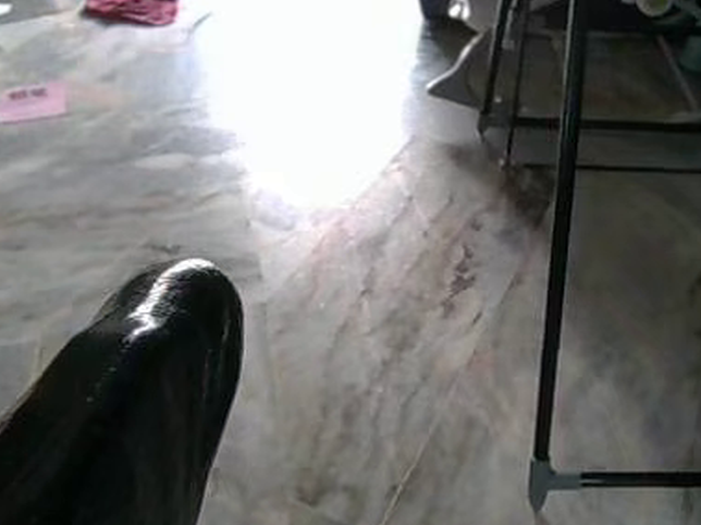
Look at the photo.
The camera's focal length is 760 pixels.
The spot at <381, 226> lies at roughly 1.299 meters from the camera.
From the viewpoint of this photo, the spot at <208, 219> is 1.322 meters away.
In camera coordinates, the spot at <518, 302> has a depth of 1.158 meters.
Between the spot at <335, 433> and the spot at <267, 304>, the lens is nearest to the spot at <335, 433>.
The distance from the camera to the spot at <100, 457> is 0.065 meters.
distance from the spot at <381, 226> to the spot at <335, 433> is roughly 0.428 meters
The spot at <117, 453> has a depth from the camera of 0.067 meters.
A string stretched from the spot at <117, 453> to the spot at <518, 302> would measure 1.128 meters.
